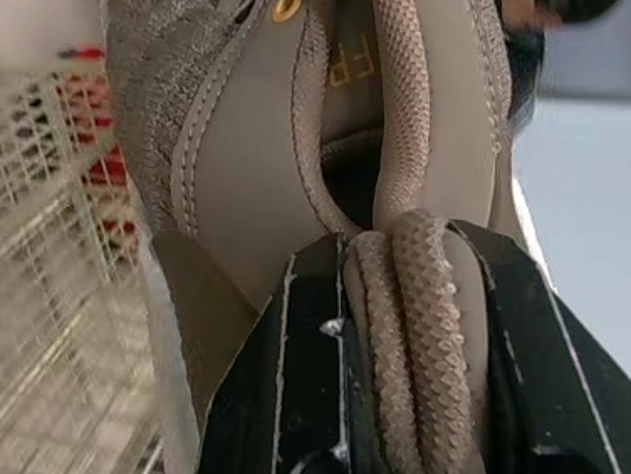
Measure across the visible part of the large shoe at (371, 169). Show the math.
True span ≈ 6.1 cm
Edges: (143, 208), (509, 147)
Span in the image = √((509 − 143)² + (208 − 147)²) = 371 px
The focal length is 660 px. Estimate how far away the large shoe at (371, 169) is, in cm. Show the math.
Depth = focal length × true span / span in the image = 660 × 6.1 / 371 = 10.9 cm
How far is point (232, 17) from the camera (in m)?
0.11
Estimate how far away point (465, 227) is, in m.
0.08
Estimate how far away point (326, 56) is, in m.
0.10
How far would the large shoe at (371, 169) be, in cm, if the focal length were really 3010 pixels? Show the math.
Depth = focal length × true span / span in the image = 3010 × 6.1 / 371 = 49.5 cm
